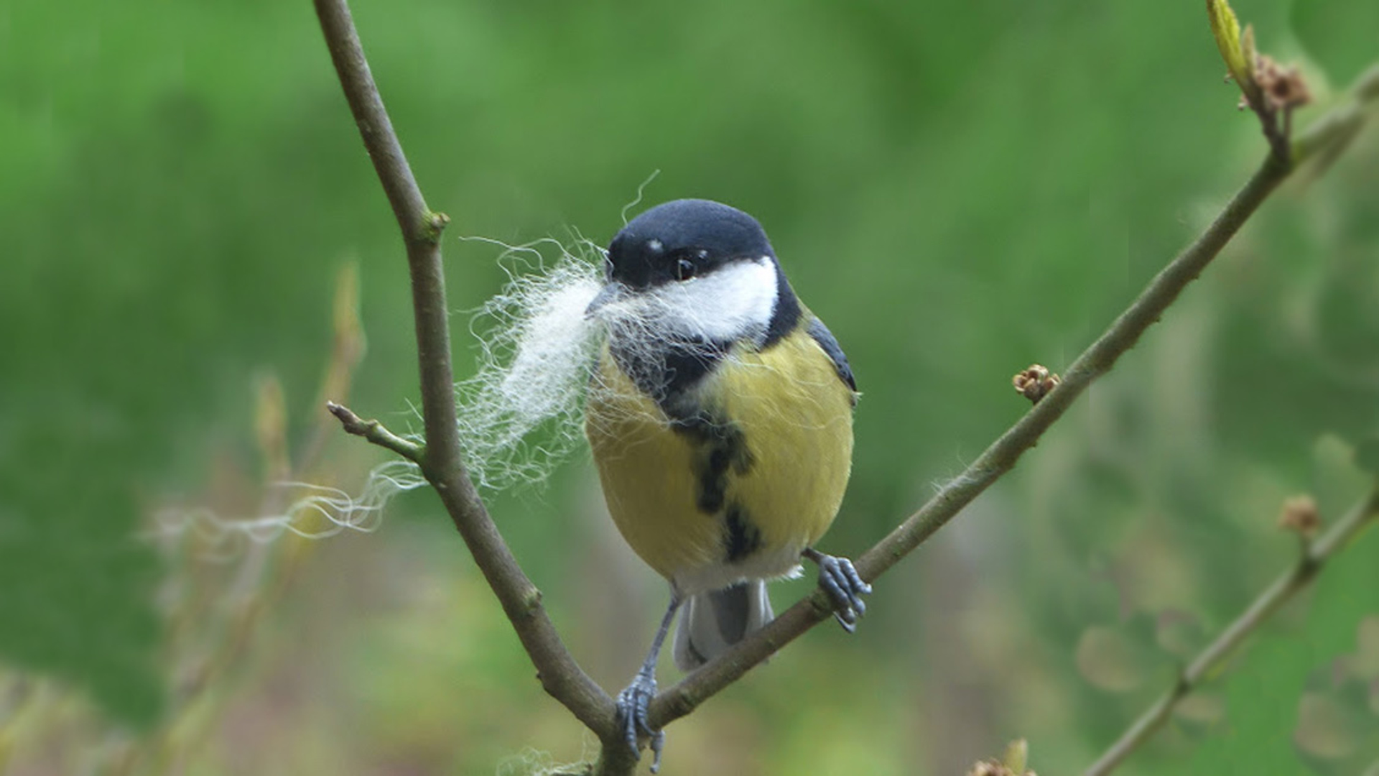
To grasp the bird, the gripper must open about 2.1 inches.
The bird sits 16.7 inches from the camera.
